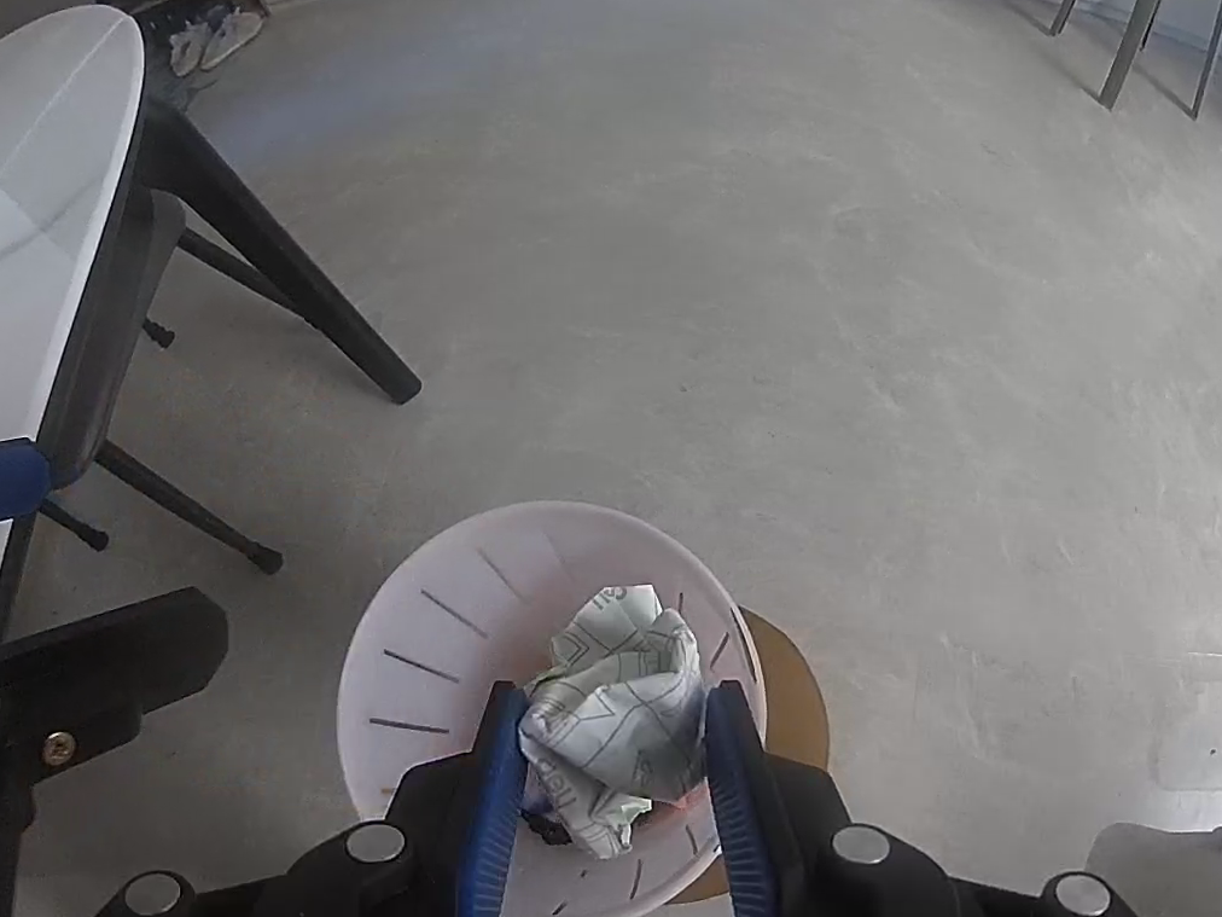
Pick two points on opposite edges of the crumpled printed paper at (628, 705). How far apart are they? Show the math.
Real size ≈ 3.5 cm
Edges: (543, 789), (696, 639)
Apparent size = √((696 − 543)² + (789 − 639)²) = 214 px
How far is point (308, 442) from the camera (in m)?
1.127
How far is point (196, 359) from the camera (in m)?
1.243
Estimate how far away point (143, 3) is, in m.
1.644
